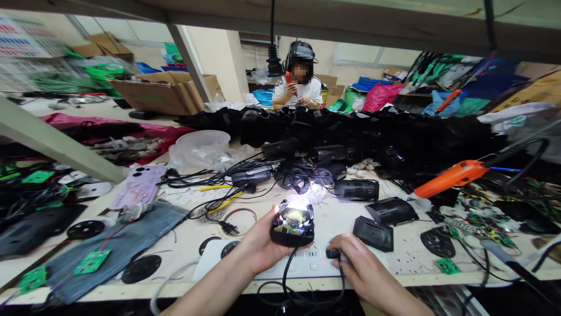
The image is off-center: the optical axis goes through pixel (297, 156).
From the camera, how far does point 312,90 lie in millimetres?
1176

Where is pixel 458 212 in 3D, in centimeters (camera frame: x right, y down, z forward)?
(45.3, 20.8, 39.1)

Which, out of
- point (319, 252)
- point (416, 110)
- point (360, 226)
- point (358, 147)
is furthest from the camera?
point (416, 110)

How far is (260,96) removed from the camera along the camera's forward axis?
185.3cm

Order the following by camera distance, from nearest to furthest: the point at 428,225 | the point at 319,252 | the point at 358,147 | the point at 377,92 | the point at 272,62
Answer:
the point at 272,62
the point at 319,252
the point at 428,225
the point at 358,147
the point at 377,92

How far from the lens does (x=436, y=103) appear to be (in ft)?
6.999

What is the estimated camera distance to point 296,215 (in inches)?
10.87

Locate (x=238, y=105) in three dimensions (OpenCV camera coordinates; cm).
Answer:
(-41.0, -46.8, 95.1)

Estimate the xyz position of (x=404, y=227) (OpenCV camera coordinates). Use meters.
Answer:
(0.292, 0.259, 0.381)

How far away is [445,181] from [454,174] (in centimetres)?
2.5

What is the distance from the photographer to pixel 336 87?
8.567 feet

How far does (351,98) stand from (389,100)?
2.352 ft

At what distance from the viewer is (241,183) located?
0.392 metres

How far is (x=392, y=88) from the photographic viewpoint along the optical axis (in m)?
2.011

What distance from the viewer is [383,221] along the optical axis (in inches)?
14.13

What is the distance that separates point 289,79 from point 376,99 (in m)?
1.858

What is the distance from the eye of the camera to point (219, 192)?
418 millimetres

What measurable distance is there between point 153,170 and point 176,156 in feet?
0.292

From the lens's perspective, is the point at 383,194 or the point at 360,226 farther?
the point at 383,194

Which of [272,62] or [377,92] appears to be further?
[377,92]

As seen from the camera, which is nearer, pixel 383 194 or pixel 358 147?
pixel 383 194

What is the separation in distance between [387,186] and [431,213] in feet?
0.469

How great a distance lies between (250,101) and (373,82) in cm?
202.4
